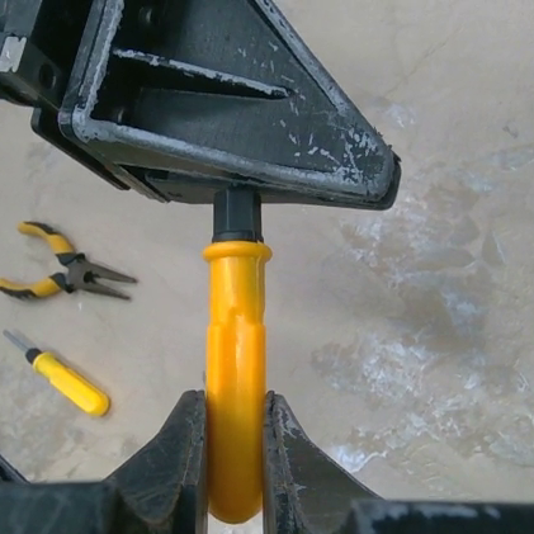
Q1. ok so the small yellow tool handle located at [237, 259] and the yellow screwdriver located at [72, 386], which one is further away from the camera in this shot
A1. the yellow screwdriver

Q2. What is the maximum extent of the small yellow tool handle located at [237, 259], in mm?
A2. 68 millimetres

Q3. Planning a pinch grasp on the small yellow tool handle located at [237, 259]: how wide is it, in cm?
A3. 1.4 centimetres

